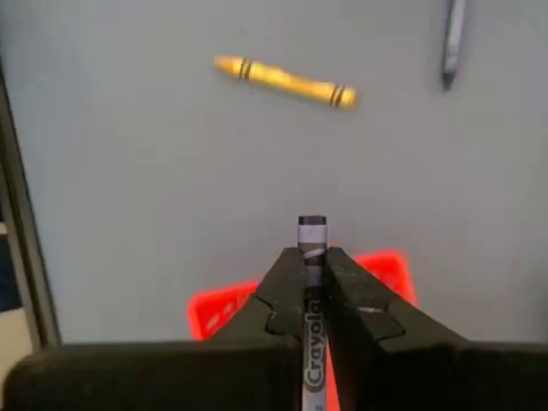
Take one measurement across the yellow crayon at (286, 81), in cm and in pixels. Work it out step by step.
Actual span: about 9.3 cm
Edge pixels: (215, 62), (355, 100)
Span in pixels = sqrt((355 - 215)^2 + (100 - 62)^2) = 145 px
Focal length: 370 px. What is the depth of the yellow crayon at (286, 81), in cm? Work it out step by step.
Depth = focal length * actual span / span in pixels = 370 * 9.3 / 145 = 23.7 cm
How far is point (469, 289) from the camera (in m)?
0.235
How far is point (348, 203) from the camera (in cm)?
23.9
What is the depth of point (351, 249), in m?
0.239
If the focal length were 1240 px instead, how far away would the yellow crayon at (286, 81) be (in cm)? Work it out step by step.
Depth = focal length * actual span / span in pixels = 1240 * 9.3 / 145 = 79.5 cm
